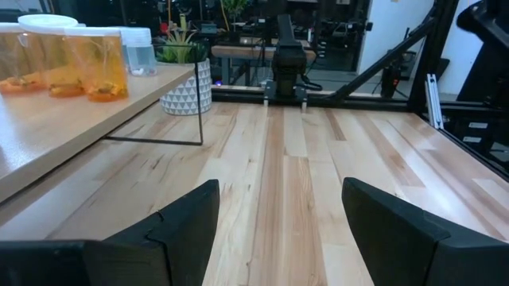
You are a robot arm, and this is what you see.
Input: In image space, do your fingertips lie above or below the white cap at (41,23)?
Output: Below.
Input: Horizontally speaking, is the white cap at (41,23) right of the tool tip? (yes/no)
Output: No.
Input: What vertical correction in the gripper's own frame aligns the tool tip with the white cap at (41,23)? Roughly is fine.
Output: Up by 8 centimeters.
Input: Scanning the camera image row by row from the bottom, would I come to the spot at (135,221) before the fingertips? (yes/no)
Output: Yes.
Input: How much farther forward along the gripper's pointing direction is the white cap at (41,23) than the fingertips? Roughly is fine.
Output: Around 17 centimeters.
